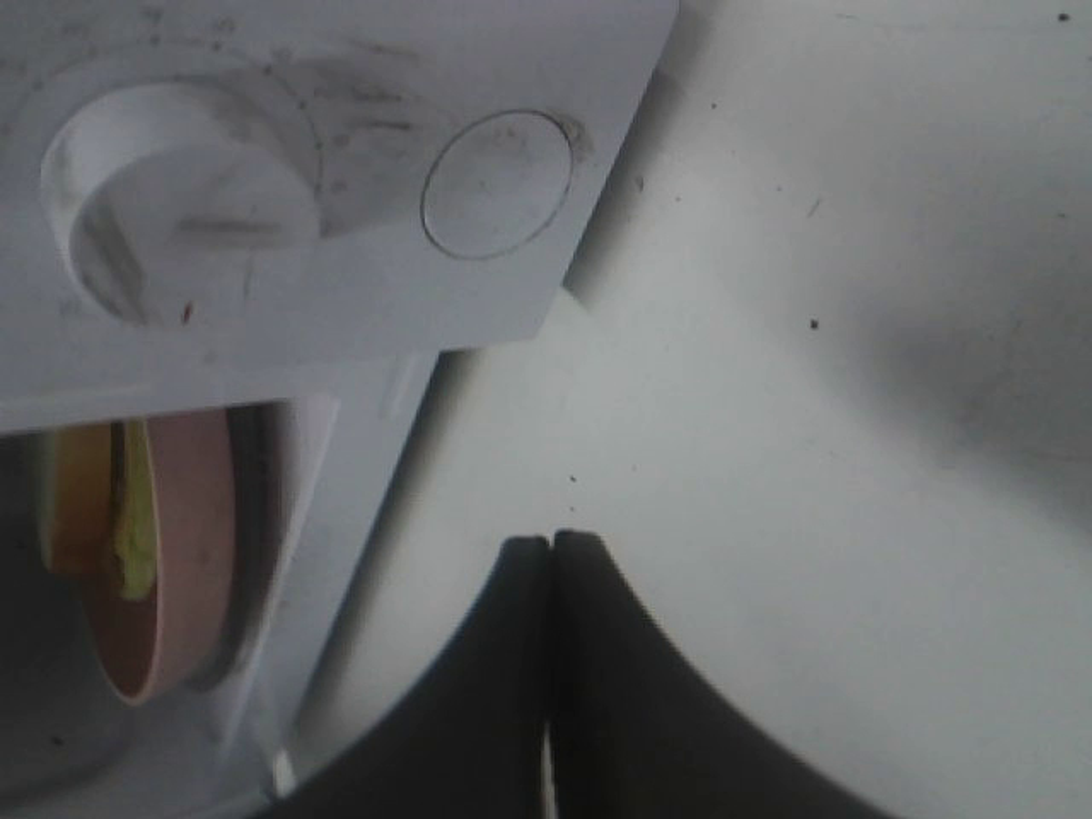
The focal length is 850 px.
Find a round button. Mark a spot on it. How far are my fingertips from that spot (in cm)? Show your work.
Where the fingertips would meet: pixel (547, 598), depth ≈ 12.0 cm
Round button: pixel (499, 183), depth ≈ 17.3 cm
Ahead = object depth − fingertip depth = 17.3 − 12.0 = 5.3 cm
Right of the fingertips ≈ -1.0 cm
Down from the fingertips ≈ -7.1 cm
Total distance = √(ahead² + right² + down²) = √(5.3² + (-1.0)² + (-7.1)²) = 8.9 cm
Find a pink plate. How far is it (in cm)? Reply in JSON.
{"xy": [195, 550], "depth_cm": 27.8}
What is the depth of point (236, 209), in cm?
12.8
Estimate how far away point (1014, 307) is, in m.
0.14
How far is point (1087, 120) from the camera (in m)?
0.13
